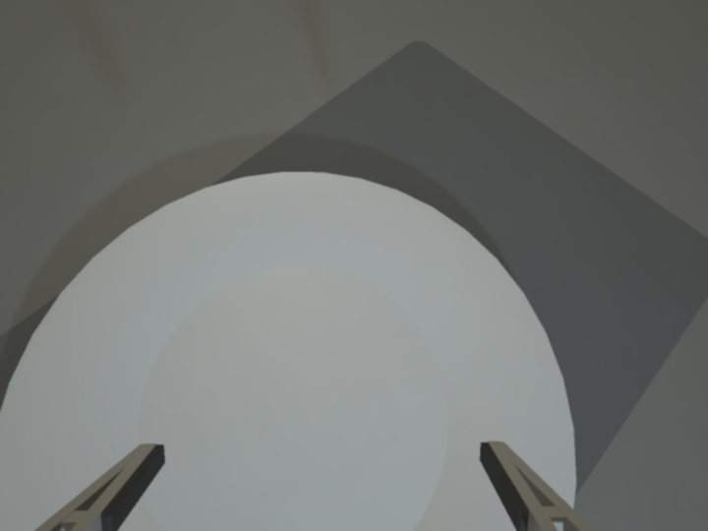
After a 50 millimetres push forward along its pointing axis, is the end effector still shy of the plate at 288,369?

Yes

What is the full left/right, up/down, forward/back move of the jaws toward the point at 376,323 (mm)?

Right by 23 millimetres, then up by 9 millimetres, then forward by 100 millimetres

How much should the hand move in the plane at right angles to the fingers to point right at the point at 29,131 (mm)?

Left by 197 millimetres, then up by 119 millimetres

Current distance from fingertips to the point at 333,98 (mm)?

About 237 millimetres

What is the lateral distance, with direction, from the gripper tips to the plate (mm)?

Left by 23 millimetres

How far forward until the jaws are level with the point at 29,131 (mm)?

About 166 millimetres

